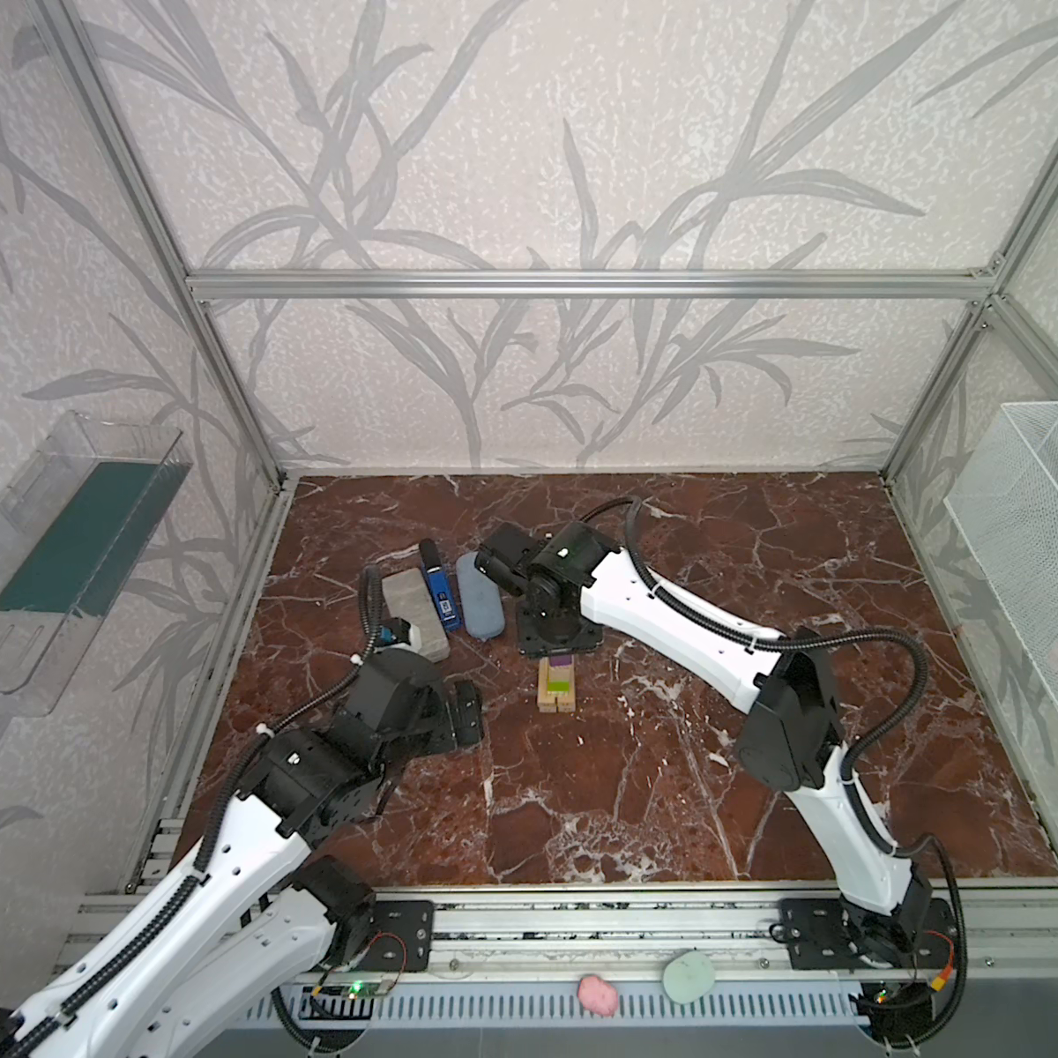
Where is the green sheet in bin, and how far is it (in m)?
(96, 542), 0.657 m
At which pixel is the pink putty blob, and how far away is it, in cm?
(599, 997), 69.4 cm
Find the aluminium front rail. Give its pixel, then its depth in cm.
(616, 936), 76.6 cm
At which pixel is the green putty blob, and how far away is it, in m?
(689, 978), 0.705 m
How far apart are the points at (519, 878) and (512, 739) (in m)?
0.177
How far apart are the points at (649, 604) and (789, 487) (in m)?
0.751
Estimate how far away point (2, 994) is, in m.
0.671
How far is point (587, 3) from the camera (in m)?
0.732
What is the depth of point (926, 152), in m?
0.857
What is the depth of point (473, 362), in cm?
110.0
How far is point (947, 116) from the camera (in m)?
0.825
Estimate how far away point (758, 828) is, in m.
0.835
